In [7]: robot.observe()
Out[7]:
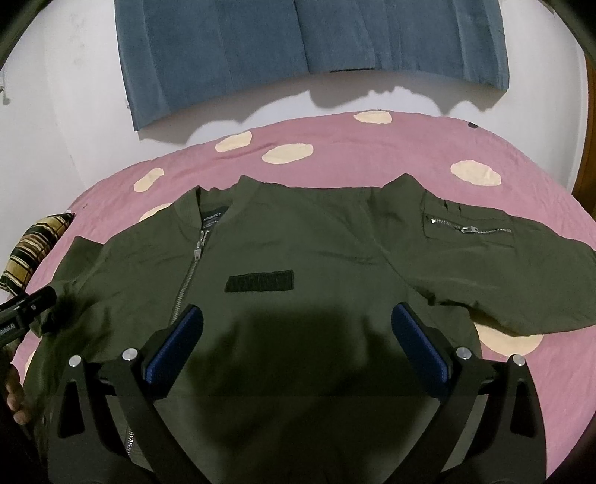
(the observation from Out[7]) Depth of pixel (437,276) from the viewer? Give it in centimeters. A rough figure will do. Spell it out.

Sixteen centimetres

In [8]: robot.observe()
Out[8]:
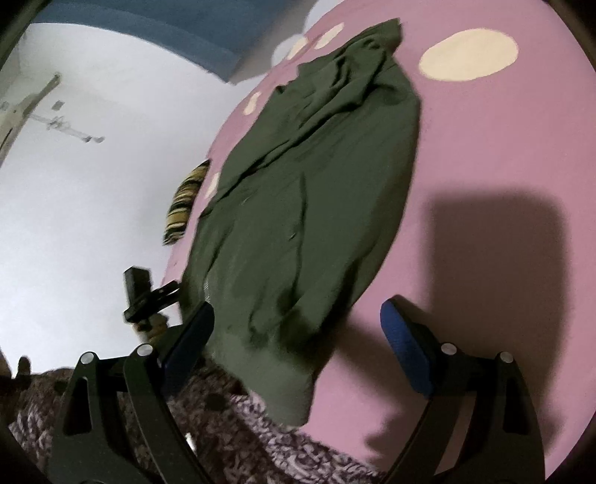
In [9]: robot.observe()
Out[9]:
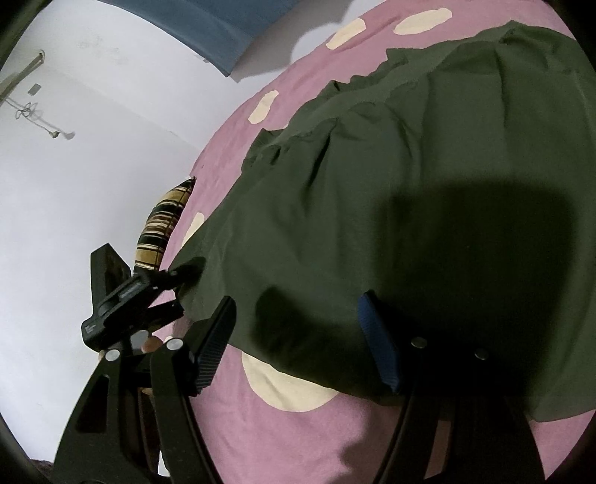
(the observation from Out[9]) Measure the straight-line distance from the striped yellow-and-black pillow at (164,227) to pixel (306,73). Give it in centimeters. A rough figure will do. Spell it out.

Sixty-two centimetres

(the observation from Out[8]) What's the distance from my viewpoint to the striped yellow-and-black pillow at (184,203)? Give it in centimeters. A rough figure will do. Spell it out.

Ninety-three centimetres

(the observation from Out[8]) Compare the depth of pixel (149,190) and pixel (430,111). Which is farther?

Pixel (149,190)

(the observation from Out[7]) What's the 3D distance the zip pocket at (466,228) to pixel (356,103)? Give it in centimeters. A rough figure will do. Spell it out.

Sixty-nine centimetres

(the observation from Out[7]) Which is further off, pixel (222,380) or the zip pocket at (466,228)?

The zip pocket at (466,228)

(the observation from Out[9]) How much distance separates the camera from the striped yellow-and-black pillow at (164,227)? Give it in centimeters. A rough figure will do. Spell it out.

Sixty-seven centimetres

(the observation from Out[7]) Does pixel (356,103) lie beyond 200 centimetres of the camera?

No

